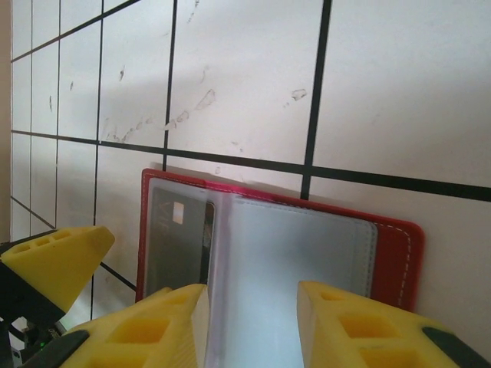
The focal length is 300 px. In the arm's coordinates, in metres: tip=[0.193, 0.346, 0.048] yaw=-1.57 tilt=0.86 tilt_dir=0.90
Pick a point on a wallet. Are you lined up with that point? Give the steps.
Wallet: pixel (244, 241)
Going straight down, the gripper lands at: (308, 276)
Gap right in the image ≈ -0.031 m
Gap up in the image ≈ 0.011 m
Image right, in the arm's axes = (cos(yaw), sin(yaw)) = (cos(-1.57), sin(-1.57)) = (0.001, -1.000)
Image up, in the arm's axes = (-sin(yaw), cos(yaw)) = (1.000, 0.001)
Move = gap right · image right + gap up · image up = -0.031 · (0.001, -1.000) + 0.011 · (1.000, 0.001) = (0.011, 0.031) m
Target = tip + move = (0.193, 0.346) + (0.011, 0.031) = (0.204, 0.377) m
Distance to move = √(0.011² + 0.031²) = 0.033 m
Lined up (within 0.02 m)? 0.033 ≥ 0.02, so no
